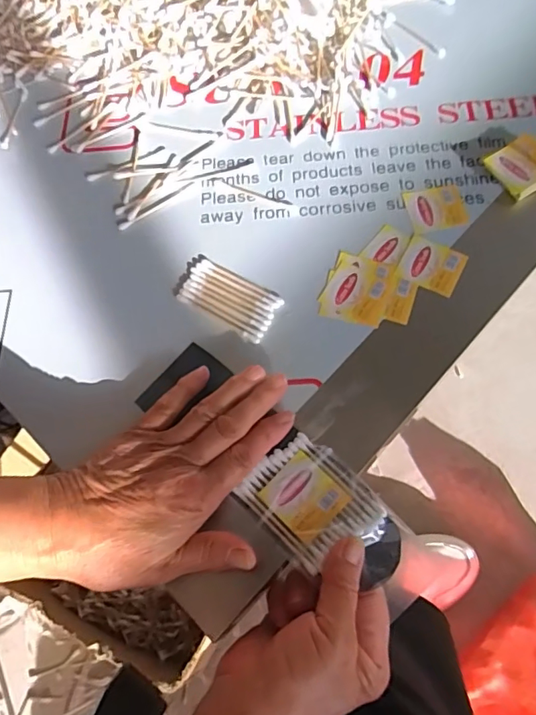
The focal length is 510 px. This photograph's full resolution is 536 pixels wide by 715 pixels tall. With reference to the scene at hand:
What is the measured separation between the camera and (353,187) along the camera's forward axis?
41.1cm

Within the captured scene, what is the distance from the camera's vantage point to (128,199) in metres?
0.42

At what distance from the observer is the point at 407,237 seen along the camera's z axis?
0.39m

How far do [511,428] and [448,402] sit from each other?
0.337 feet

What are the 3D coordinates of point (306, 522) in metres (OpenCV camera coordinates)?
(0.023, 0.099, 0.306)

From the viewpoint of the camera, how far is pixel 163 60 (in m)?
0.47

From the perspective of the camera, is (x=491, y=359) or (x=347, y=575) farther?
(x=491, y=359)

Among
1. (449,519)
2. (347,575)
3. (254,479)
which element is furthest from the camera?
(449,519)

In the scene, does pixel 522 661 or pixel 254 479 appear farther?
pixel 522 661

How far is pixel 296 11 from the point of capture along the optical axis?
46.0cm

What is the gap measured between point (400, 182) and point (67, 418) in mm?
314

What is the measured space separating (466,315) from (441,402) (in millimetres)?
461

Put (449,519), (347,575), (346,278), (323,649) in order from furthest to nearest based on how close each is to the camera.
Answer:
(449,519) > (346,278) > (347,575) > (323,649)

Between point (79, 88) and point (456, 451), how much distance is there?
0.68 meters

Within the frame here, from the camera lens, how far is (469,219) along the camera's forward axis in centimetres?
39.1

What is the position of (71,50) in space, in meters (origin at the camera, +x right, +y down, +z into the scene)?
(-0.186, -0.291, 0.481)

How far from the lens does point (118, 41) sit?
1.549 feet

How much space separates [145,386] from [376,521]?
179 mm

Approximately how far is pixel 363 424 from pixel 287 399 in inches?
2.08

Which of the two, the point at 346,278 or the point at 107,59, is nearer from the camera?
the point at 346,278

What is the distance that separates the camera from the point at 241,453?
12.43 inches

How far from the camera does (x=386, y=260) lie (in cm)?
38.2

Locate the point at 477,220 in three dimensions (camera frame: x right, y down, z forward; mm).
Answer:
(161, -105, 390)
